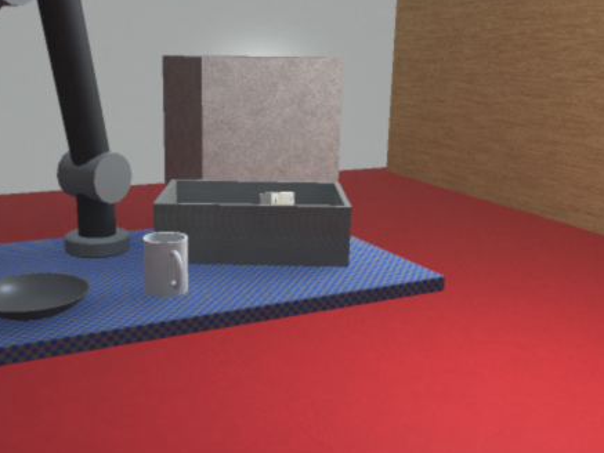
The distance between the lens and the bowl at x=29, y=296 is 4 ft.
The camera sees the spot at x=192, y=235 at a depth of 4 ft.
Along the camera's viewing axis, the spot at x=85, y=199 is 4 ft out.
